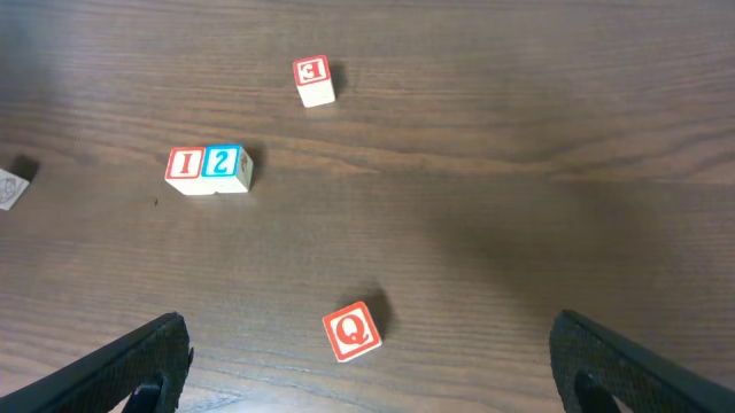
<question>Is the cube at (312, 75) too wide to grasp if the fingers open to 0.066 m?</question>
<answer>No.</answer>
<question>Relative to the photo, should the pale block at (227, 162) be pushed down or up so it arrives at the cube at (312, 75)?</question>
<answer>Up.</answer>
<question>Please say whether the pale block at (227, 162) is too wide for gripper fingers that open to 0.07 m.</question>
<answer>No.</answer>
